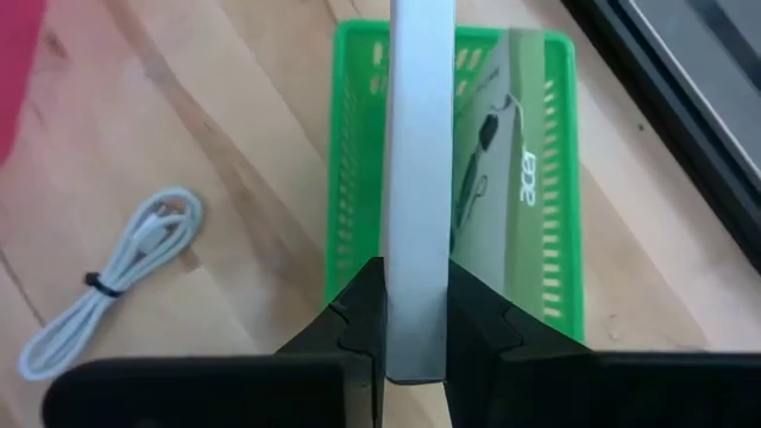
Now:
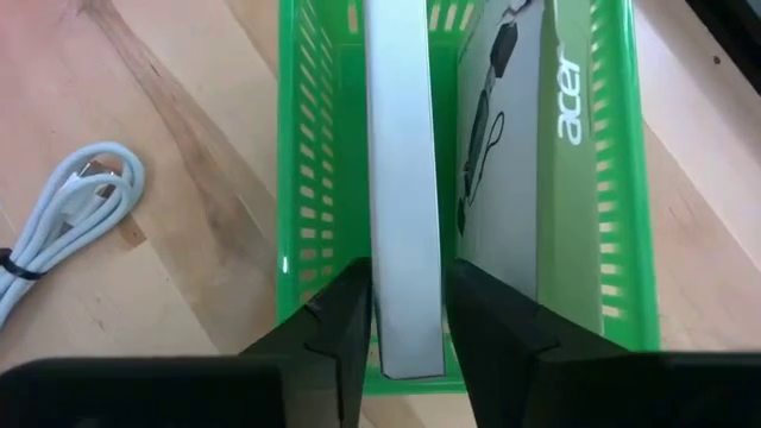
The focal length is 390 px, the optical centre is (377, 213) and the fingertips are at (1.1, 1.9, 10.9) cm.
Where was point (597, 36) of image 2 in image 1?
[550, 133]
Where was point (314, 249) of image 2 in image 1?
[347, 260]
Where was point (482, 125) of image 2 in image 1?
[471, 179]
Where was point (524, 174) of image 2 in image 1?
[498, 221]
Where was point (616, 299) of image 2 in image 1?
[555, 303]
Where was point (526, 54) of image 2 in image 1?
[502, 142]
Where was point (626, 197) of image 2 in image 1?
[566, 236]
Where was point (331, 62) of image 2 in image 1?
[357, 117]
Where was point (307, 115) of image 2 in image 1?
[344, 163]
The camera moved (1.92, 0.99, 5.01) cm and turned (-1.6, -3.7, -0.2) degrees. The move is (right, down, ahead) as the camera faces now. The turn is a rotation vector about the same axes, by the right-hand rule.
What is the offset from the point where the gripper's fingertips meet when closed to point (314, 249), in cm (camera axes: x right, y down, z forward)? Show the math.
In image 1: (347, 260)
Lens distortion: small
Without the rotation = (347, 260) rotated by (1.6, 3.7, 0.2) degrees = (372, 249)
Disparity in x = 372 − 314 = 58 px
Pixels from centre = 372 − 377 = -5 px
Depth = (focal length × move right − pixels from centre × move ahead) ÷ disparity = (390 × 1.92 − (-5) × 5.01) ÷ 58 = (748.8 − (-25.05)) ÷ 58 = 773.85 ÷ 58 = 13.3 cm
Right of the camera = (x − centre x) × depth ÷ focal length = (314 − 377) × 13.3 ÷ 390 = -2.1 cm
Down from the camera = (y − centre y) × depth ÷ focal length = (249 − 213) × 13.3 ÷ 390 = 1.2 cm
From the fingertips = (right, down, depth) − fingertips = (-2.1, 1.2, 13.3) − (1.1, 1.9, 10.9) = (-3.2, -0.7, 2.4) cm
Between the fingers? no
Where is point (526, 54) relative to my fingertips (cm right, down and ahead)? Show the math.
In image 1: (502, 142)
Lens distortion: small
Without the rotation = (502, 142) rotated by (1.6, 3.7, 0.2) degrees = (531, 129)
Disparity in y = 129 − 54 = 75 px
Pixels from centre = 129 − 213 = -84 px
Depth = (focal length × move down − pixels from centre × move ahead) ÷ disparity = (390 × 0.99 − (-84) × 5.01) ÷ 75 = (386.1 − (-420.84)) ÷ 75 = 806.94 ÷ 75 = 10.8 cm
Right of the camera = (x − centre x) × depth ÷ focal length = (526 − 377) × 10.8 ÷ 390 = 4.1 cm
Down from the camera = (y − centre y) × depth ÷ focal length = (54 − 213) × 10.8 ÷ 390 = -4.4 cm
From the fingertips = (right, down, depth) − fingertips = (4.1, -4.4, 10.8) − (1.1, 1.9, 10.9) = (3.0, -6.3, -0.1) cm
Between the fingers? no
